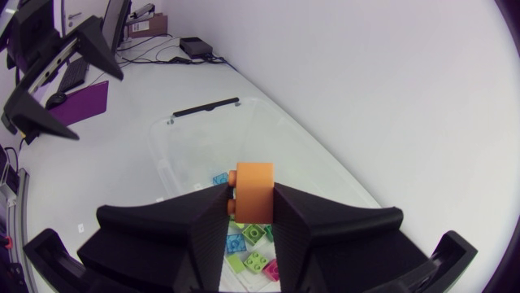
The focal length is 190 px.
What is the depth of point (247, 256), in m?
0.270
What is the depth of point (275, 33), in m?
0.565
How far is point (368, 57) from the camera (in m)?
0.354
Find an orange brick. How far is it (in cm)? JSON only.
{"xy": [256, 183], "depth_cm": 8.7}
